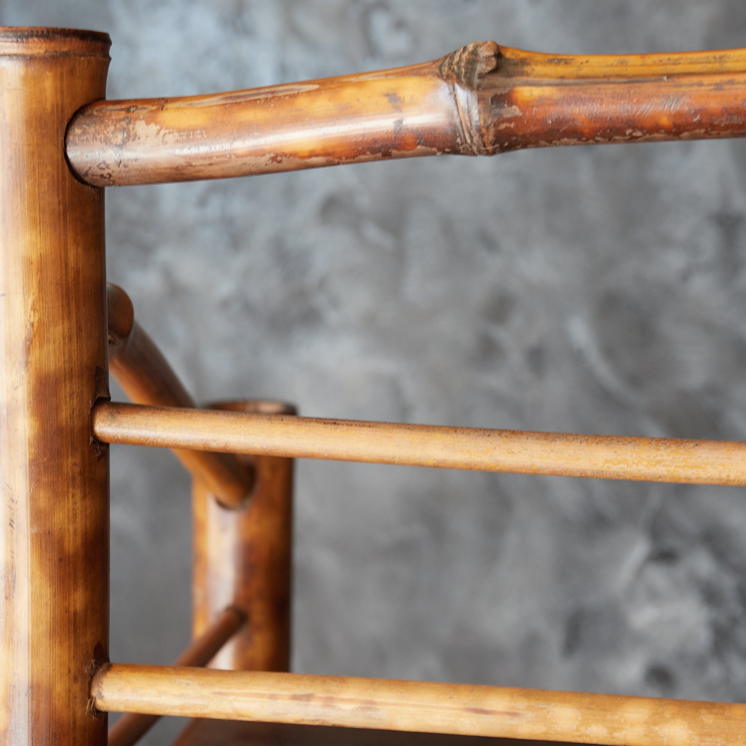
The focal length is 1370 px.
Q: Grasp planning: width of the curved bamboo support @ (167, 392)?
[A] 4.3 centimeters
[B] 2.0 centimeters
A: B
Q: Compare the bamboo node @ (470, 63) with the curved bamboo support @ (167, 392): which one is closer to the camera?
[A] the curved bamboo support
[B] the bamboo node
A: B
